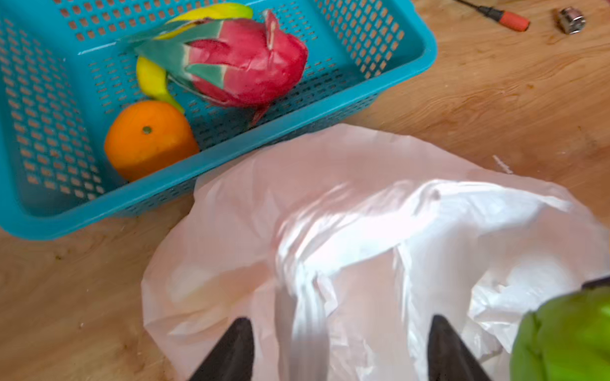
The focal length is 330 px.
1. Depth reading at the spot at (452, 314)?
About 21.0 centimeters
2. depth from camera for the spot at (483, 105)
About 40.1 centimeters
3. checking depth order, the spot at (17, 361) or the spot at (107, 90) nearer the camera?
The spot at (17, 361)
